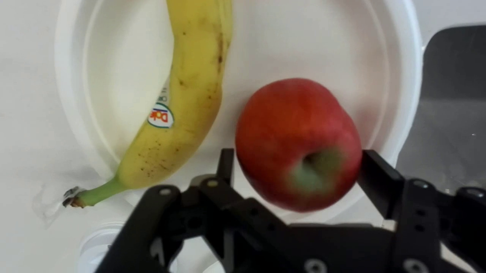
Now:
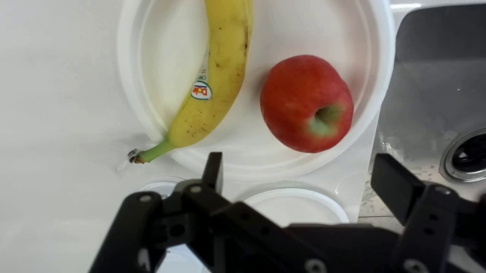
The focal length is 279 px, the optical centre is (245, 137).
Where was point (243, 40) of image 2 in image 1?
[215, 50]
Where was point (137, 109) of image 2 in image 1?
[79, 135]
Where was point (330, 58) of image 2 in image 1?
[334, 84]
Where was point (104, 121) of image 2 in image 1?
[45, 147]
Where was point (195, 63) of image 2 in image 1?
[159, 81]
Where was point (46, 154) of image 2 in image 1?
out of view
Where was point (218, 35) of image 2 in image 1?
[182, 42]
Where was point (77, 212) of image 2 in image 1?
[11, 258]
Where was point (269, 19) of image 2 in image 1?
[254, 29]
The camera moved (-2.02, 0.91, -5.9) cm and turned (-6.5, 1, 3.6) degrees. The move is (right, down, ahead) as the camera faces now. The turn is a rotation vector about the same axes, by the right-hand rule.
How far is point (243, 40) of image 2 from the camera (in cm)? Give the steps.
Same point in image 1: (215, 50)
Lens distortion: small
With the camera's turn undone = (215, 50) rotated by (6.5, -1, -3.6) degrees = (202, 16)
Disparity in x = 202 - 243 = -41 px
Pixels from centre = 202 - 245 = -43 px
Depth = (focal length * move right - pixels from centre * move ahead) / disparity = (279 * (-2.02) - (-43) * (-5.9)) / (-41) = (-563.58 - 253.7) / (-41) = -817.28 / (-41) = 19.9 cm
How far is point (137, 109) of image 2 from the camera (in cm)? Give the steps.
Same point in image 1: (79, 135)
Lens distortion: small
With the camera's turn undone = (79, 135) rotated by (6.5, -1, -3.6) degrees = (71, 114)
Disparity in x = 71 - 137 = -66 px
Pixels from centre = 71 - 245 = -174 px
Depth = (focal length * move right - pixels from centre * move ahead) / disparity = (279 * (-2.02) - (-174) * (-5.9)) / (-66) = (-563.58 - 1026.6) / (-66) = -1590.18 / (-66) = 24.1 cm
